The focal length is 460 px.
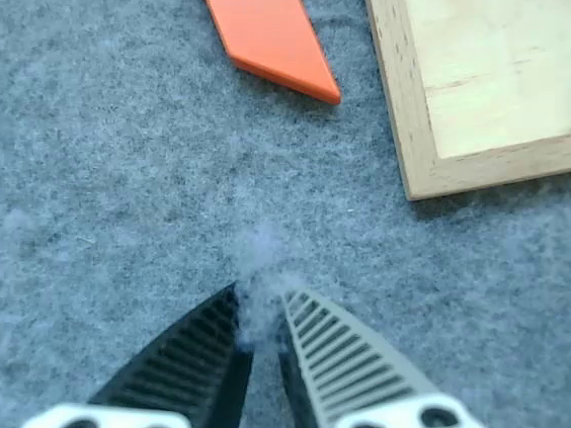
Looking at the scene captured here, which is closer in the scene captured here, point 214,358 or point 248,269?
point 214,358

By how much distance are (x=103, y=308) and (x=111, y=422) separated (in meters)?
0.072

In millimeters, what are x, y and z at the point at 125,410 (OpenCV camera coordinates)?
(-26, 32, 76)

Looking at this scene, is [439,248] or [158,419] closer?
[158,419]

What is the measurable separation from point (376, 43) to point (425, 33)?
1.6 centimetres

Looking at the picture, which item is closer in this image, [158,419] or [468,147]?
[158,419]

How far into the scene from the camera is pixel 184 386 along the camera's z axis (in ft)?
0.288

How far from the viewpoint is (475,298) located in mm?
124

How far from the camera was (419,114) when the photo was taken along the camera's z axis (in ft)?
0.396

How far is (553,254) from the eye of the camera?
4.79 inches

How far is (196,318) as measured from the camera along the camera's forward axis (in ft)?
0.351

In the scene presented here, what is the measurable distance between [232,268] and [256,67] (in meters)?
0.058

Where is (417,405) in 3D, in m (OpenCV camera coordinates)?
(0.021, 0.031, 0.074)

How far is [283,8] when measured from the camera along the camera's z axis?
0.127m

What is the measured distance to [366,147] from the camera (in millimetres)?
131

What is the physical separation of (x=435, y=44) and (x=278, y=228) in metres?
0.069

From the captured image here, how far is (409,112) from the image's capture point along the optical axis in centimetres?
12.1

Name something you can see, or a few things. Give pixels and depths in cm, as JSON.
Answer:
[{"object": "orange parallelogram", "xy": [266, 26], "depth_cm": 12.7}]
